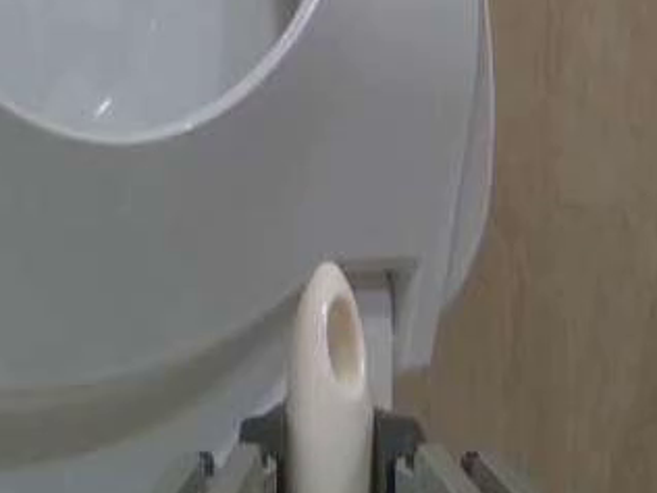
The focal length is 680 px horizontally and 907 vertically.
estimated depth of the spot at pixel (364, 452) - 7 in
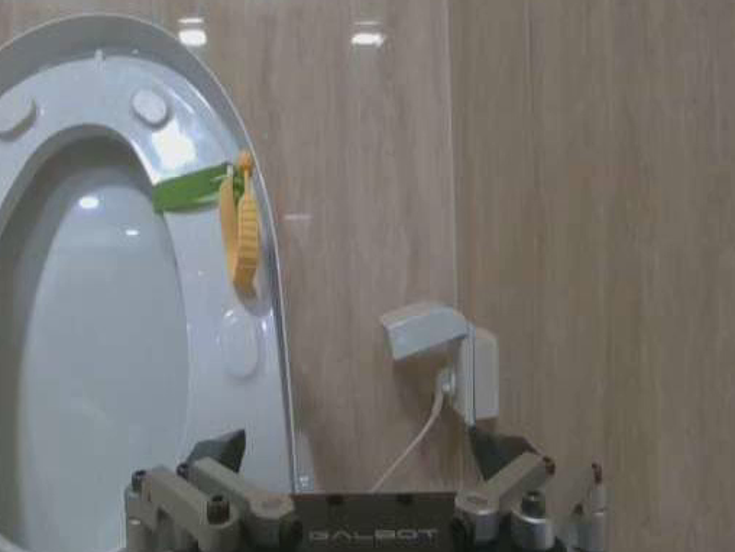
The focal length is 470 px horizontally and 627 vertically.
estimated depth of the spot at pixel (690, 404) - 14 in
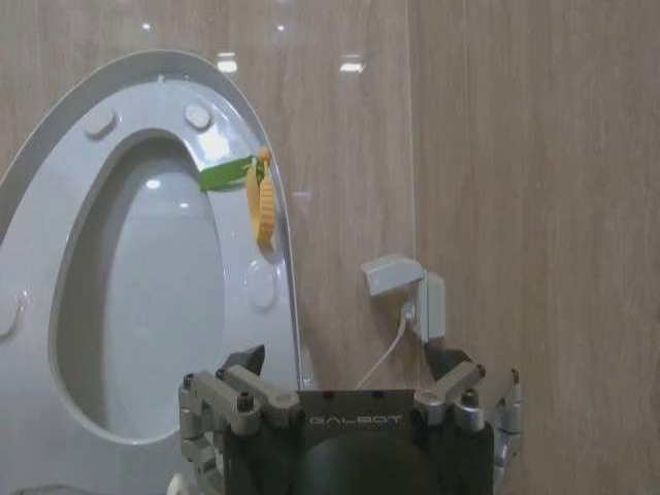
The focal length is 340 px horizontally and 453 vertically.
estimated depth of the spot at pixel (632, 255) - 12 in
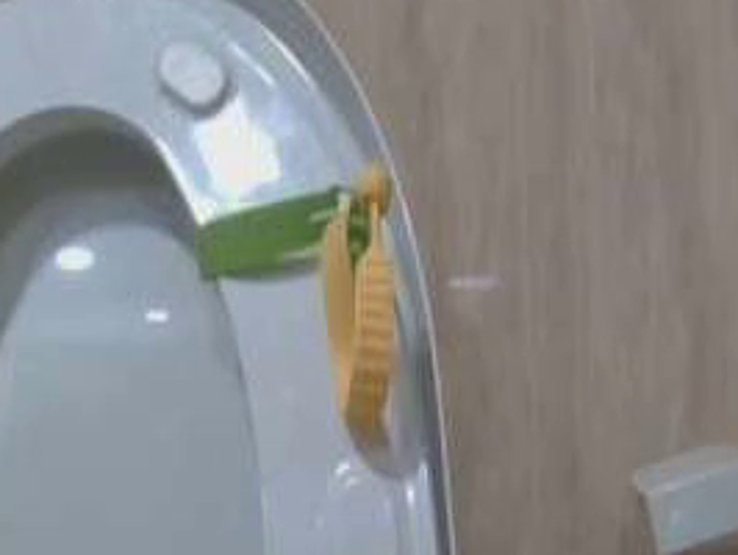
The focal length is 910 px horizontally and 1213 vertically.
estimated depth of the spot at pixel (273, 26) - 21 in
